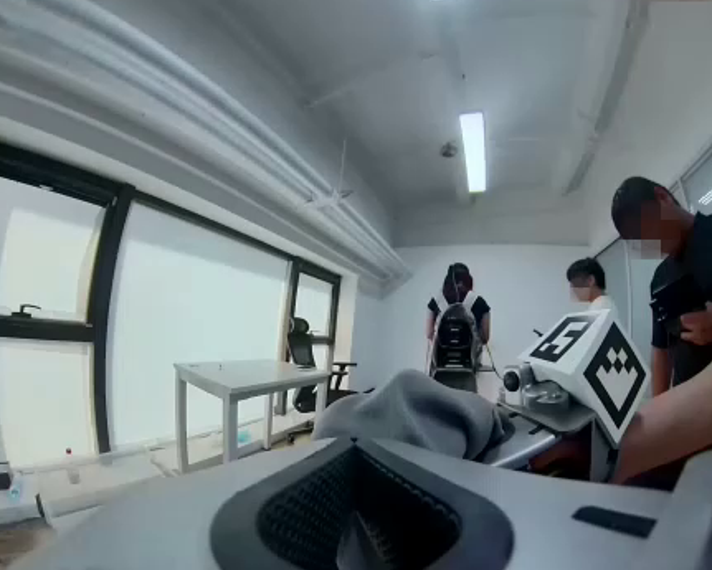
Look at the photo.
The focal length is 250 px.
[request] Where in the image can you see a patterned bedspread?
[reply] There isn't a patterned bedspread in this view.
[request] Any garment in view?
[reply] yes
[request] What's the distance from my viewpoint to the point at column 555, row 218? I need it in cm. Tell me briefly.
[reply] Estimated at 326 cm.
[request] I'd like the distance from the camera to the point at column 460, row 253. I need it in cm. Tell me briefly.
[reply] 375 cm from the camera.
